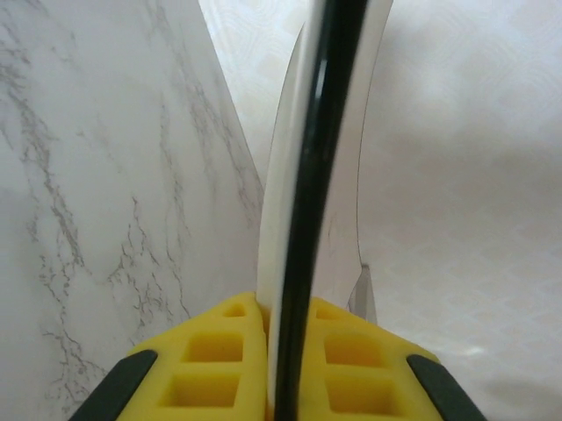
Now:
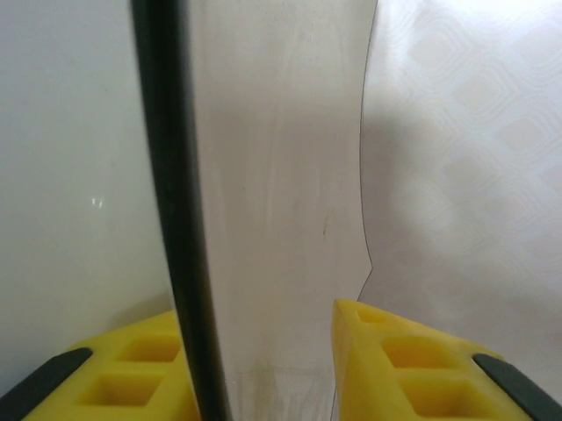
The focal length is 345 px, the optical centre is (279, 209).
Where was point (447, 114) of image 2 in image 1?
[284, 48]
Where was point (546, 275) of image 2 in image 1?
[402, 166]
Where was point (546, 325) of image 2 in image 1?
[414, 206]
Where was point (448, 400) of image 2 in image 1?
on the gripper
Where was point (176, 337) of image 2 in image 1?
on the gripper
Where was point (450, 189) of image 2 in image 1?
hidden
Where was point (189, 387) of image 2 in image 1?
on the gripper
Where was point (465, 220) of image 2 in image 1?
hidden
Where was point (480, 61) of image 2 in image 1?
out of view
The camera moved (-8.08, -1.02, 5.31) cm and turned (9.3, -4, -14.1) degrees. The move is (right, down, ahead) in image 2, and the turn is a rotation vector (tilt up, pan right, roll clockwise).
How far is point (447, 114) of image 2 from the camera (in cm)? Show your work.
Same point in image 1: (284, 48)
Lens distortion: small
Without the rotation = (284, 48) rotated by (-9.3, 4, 14.1) degrees = (337, 119)
Disparity in x = 337 - 447 = -110 px
Pixels from centre = 337 - 279 = 58 px
Depth = (focal length * move right - pixels from centre * move ahead) / disparity = (345 * (-8.08) - 58 * 5.31) / (-110) = (-2787.6 - 307.98) / (-110) = -3095.58 / (-110) = 28.1 cm
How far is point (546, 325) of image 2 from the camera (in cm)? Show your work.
Same point in image 1: (414, 206)
Lens distortion: small
Without the rotation = (414, 206) rotated by (-9.3, 4, 14.1) degrees = (435, 301)
Disparity in x = 435 - 546 = -111 px
Pixels from centre = 435 - 279 = 156 px
Depth = (focal length * move right - pixels from centre * move ahead) / disparity = (345 * (-8.08) - 156 * 5.31) / (-111) = (-2787.6 - 828.36) / (-111) = -3615.96 / (-111) = 32.6 cm
